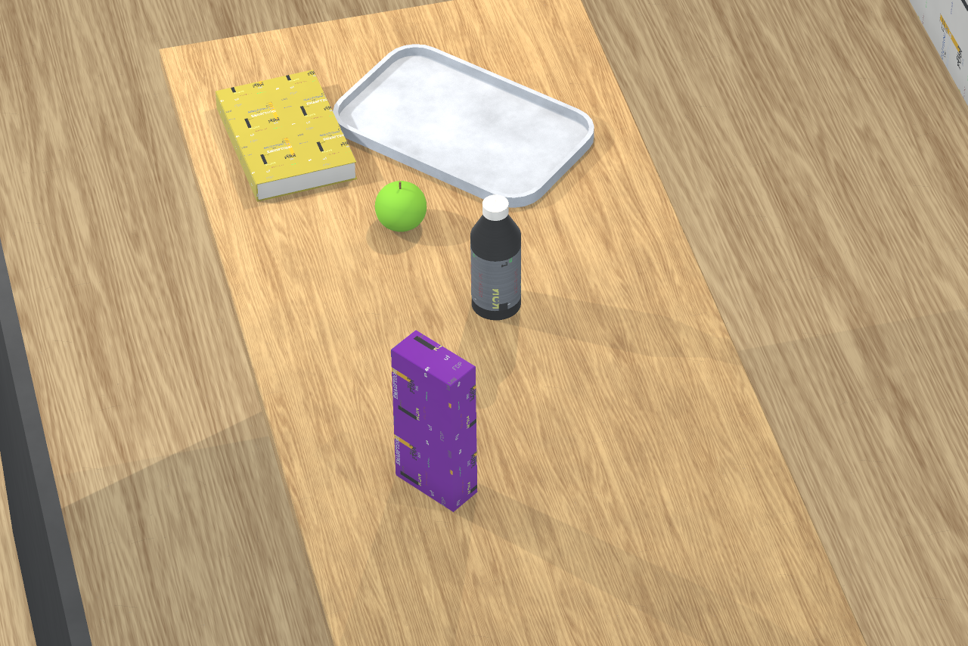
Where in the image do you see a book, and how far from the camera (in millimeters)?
[285, 135], 4122 millimeters

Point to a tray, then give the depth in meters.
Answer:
(464, 125), 4.172 meters

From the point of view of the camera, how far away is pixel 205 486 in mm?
4897

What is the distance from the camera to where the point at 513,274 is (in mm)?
3885

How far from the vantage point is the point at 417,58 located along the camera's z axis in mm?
4266

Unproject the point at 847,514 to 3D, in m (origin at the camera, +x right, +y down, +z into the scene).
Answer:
(0.522, 0.275, 4.847)

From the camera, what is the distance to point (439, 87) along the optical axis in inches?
166.35

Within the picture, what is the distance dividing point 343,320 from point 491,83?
457 millimetres

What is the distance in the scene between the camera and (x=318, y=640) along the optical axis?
15.365 feet

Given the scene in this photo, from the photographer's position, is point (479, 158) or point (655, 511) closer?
point (655, 511)

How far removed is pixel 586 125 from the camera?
4163 mm

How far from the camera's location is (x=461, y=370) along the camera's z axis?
358.7 centimetres

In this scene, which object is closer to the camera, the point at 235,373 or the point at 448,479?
the point at 448,479

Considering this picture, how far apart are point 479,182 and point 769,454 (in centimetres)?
56.1

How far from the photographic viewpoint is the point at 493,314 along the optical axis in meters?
3.92

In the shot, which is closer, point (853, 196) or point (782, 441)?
point (782, 441)

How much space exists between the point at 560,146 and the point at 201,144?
0.44m

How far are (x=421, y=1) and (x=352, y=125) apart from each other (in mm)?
1562

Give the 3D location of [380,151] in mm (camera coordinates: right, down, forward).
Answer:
(-128, -210, 4138)
